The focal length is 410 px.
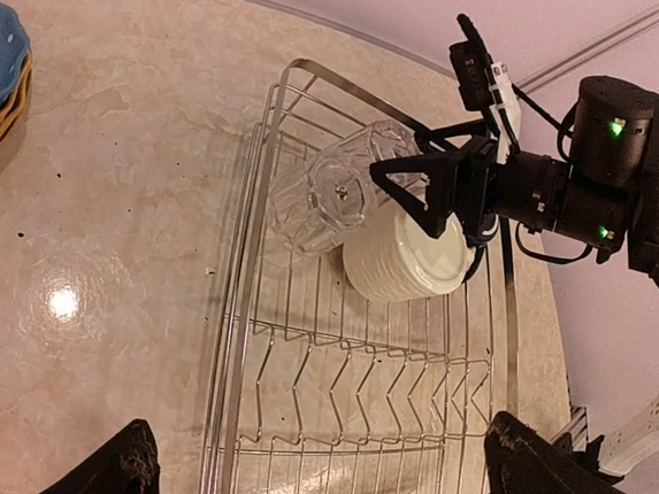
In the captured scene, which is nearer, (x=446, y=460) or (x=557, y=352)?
(x=446, y=460)

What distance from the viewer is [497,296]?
0.599 metres

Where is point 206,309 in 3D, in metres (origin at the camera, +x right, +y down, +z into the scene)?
(-0.104, 0.054, 0.333)

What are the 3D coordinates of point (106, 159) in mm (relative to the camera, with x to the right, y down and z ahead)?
(-193, -76, 310)

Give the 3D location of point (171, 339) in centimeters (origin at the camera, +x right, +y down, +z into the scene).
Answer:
(-12.7, 7.6, 30.8)

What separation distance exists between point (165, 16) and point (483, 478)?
2.348ft

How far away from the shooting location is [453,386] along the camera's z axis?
0.488 meters

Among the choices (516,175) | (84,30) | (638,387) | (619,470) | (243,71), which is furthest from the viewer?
(638,387)

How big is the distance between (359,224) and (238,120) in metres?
0.189

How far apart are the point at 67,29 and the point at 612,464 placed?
3.031 ft

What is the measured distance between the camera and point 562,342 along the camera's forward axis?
775 millimetres

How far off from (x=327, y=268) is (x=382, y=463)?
0.221 m

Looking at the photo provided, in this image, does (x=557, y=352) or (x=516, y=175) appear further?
(x=557, y=352)

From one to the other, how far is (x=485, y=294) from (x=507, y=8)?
19.10 inches

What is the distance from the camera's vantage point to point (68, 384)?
0.817 feet

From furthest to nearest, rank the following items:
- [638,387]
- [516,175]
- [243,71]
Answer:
[638,387] → [243,71] → [516,175]

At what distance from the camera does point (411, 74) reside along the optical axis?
62.7 cm

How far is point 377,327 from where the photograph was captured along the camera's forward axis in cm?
43.6

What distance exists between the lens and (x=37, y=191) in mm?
268

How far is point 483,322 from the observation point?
560mm

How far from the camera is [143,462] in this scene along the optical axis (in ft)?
0.278

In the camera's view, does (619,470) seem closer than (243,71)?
No

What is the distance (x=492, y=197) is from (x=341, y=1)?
41.7cm
